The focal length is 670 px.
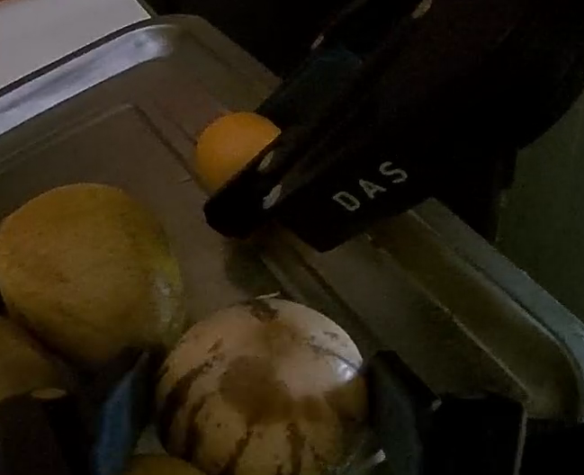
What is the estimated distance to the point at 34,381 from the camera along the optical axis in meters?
0.154

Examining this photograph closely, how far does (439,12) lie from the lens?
143 millimetres

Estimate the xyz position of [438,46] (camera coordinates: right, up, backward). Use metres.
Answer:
(0.031, 0.040, -0.134)

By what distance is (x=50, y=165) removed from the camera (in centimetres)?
28.6

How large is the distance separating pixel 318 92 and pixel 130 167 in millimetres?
98

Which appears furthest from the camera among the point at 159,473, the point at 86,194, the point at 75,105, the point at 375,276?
the point at 75,105

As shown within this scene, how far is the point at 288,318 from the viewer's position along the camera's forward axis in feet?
0.487

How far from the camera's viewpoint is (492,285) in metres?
0.193

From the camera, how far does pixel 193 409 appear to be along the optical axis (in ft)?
0.459

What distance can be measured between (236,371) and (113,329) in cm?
4.8

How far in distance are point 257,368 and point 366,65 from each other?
7.6cm

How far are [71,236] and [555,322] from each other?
0.138 meters

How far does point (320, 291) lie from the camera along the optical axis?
8.58 inches

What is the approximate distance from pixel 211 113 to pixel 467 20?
0.181 m

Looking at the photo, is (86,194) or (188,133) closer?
(86,194)

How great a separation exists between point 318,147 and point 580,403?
9.5 cm

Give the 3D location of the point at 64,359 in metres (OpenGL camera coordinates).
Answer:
(-0.061, -0.034, -0.172)

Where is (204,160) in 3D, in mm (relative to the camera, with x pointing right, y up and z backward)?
(-30, 26, -229)

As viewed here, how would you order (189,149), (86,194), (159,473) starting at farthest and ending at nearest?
(189,149) > (86,194) > (159,473)

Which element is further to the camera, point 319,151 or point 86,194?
point 86,194

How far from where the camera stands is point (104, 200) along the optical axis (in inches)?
7.47

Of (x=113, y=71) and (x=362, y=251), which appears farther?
(x=113, y=71)

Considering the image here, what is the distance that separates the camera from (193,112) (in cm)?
29.8
